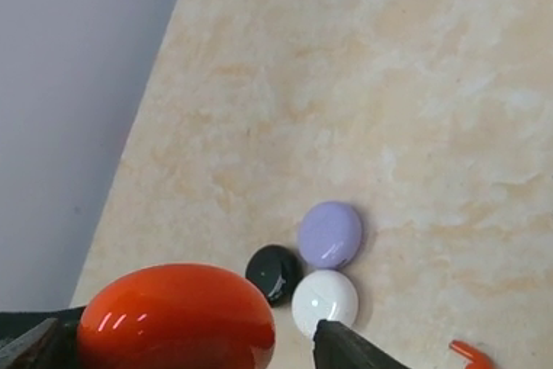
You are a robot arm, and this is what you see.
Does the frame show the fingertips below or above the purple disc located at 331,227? below
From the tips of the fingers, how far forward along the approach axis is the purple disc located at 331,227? 0.185 m
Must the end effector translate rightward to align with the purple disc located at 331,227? yes
